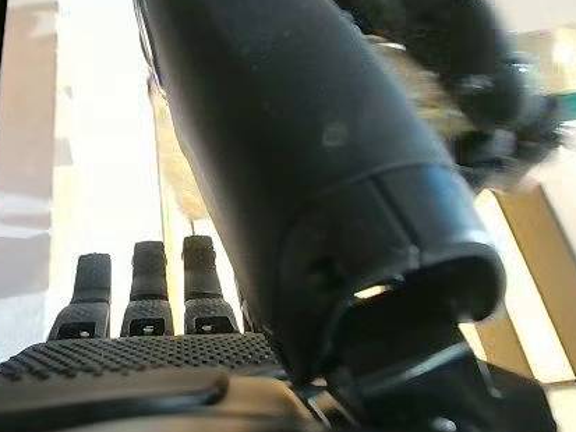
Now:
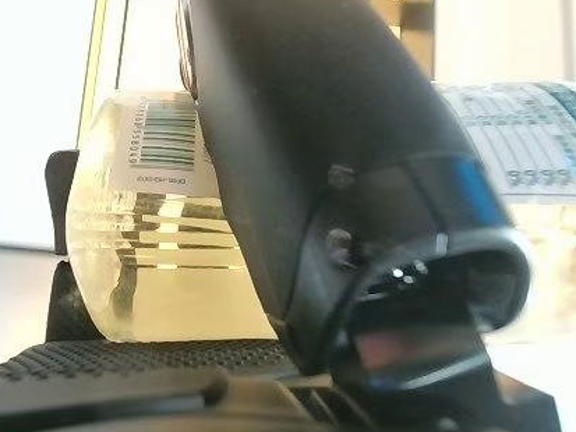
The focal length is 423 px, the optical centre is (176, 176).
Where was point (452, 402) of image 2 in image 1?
on the gripper
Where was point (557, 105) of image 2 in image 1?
out of view
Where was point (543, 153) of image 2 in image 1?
out of view
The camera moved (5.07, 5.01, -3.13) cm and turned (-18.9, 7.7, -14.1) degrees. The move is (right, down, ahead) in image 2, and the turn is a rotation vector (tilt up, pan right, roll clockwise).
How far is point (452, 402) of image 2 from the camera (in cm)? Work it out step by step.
In image 1: it moves with the camera, so can't triangulate
Depth by eye ≈ 4.7 cm
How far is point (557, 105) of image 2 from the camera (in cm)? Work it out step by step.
In image 1: out of view, so can't triangulate
Depth by eye ≈ 8.9 cm
